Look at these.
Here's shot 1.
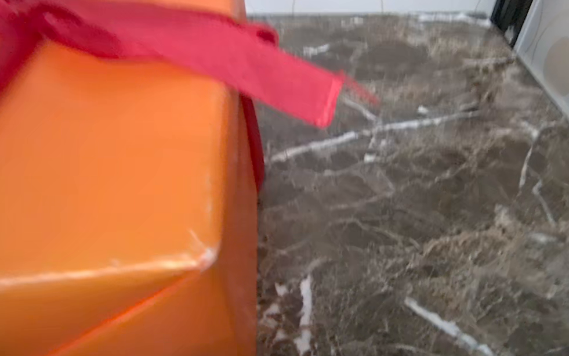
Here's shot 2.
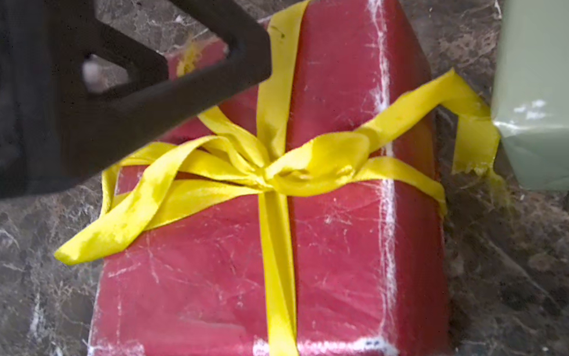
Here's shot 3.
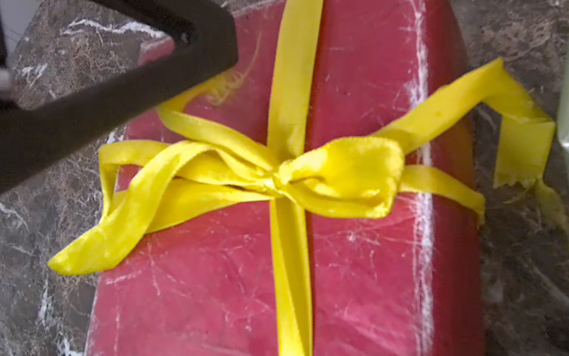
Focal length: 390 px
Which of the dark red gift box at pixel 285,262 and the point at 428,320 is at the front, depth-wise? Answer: The point at 428,320 is the nearer one.
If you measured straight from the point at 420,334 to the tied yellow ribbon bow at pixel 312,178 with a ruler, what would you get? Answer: Straight line: 0.047m.
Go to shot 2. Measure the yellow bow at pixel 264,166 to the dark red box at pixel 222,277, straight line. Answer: 0.040m or so.
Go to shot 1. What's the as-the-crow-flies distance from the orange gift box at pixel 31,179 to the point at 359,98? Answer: Looks like 0.244m.
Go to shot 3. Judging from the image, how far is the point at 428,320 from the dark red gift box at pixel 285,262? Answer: Roughly 0.041m.
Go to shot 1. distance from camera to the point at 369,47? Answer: 0.364m, roughly.
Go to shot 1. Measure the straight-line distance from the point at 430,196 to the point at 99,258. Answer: roughly 0.201m
